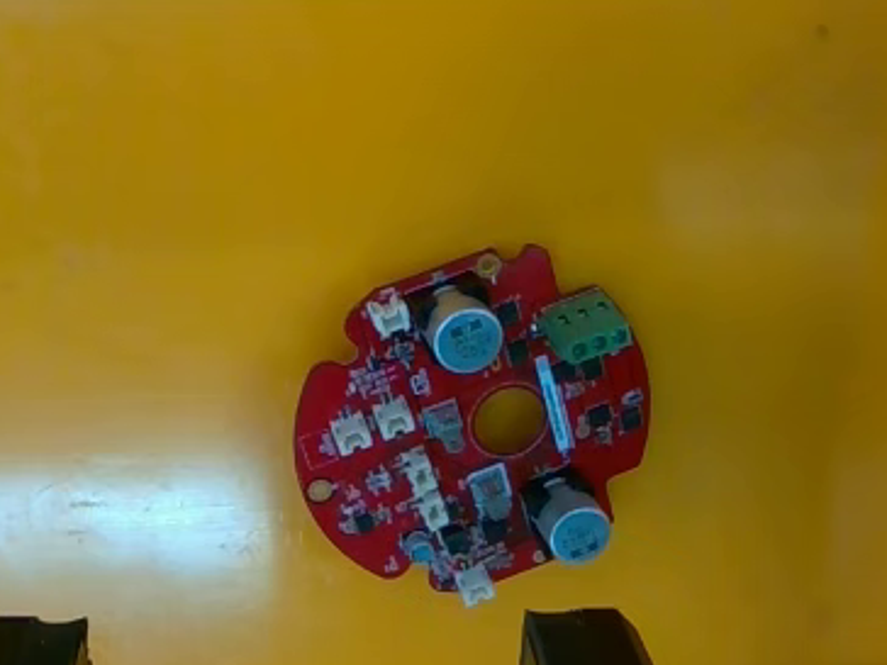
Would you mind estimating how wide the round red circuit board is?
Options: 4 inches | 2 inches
4 inches
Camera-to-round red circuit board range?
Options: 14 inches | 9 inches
9 inches
